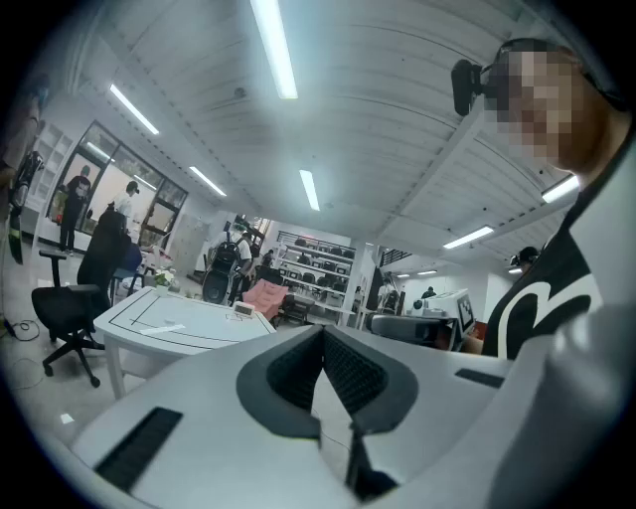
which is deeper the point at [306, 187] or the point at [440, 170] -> The point at [306, 187].
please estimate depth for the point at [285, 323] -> 3.26 meters.
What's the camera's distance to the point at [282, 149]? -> 2.07 meters.
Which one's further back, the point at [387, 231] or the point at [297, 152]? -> The point at [387, 231].
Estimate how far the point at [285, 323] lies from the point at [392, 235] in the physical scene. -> 3.56 meters.
